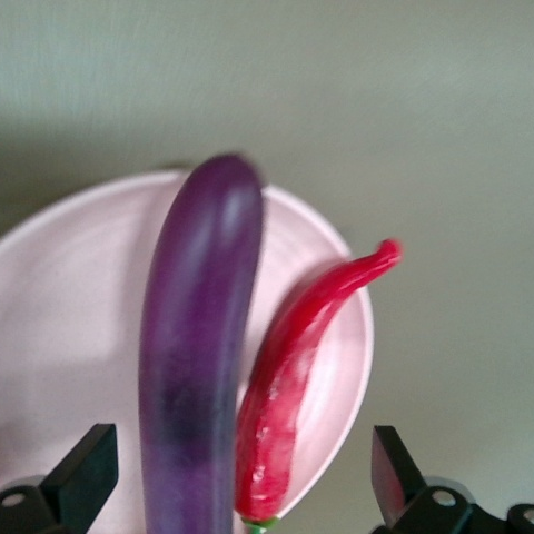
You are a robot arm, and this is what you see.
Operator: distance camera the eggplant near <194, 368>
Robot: Roughly 6.3 inches from the viewpoint.
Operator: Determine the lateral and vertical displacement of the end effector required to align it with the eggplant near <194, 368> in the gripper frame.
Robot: 0.8 inches to the left and 1.0 inches up, then it's aligned.
